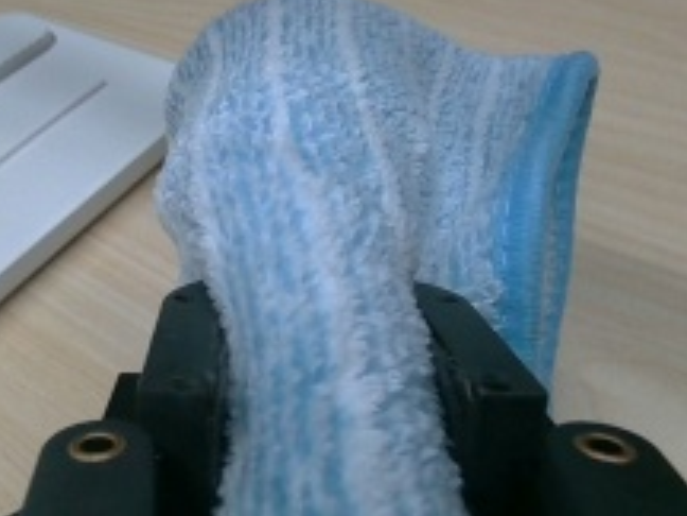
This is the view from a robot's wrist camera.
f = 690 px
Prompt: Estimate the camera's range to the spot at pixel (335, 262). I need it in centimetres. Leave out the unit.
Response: 8.9

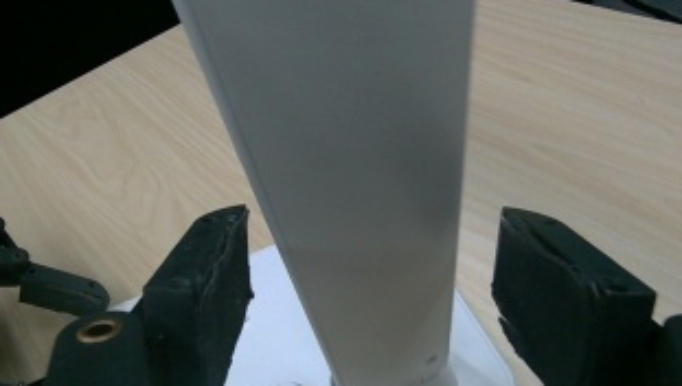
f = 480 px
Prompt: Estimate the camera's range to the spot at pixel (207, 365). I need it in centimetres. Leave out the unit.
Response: 6.8

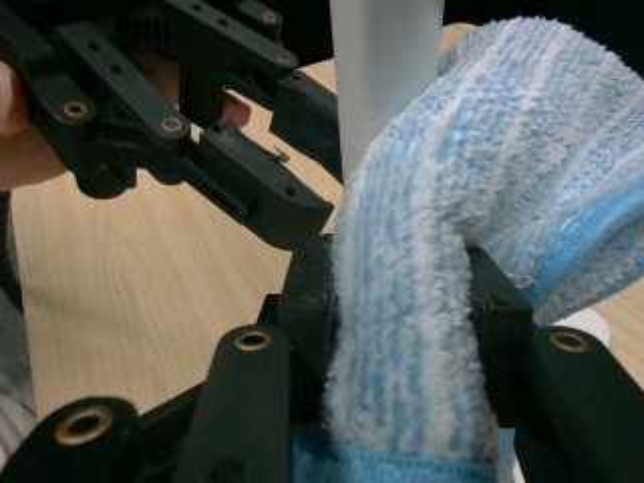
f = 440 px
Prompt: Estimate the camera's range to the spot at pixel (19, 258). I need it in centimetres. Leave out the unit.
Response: 35.7

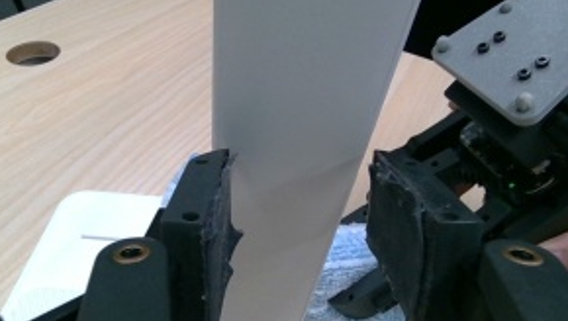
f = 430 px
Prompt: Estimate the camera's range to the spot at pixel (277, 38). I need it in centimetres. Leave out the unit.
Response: 8.8

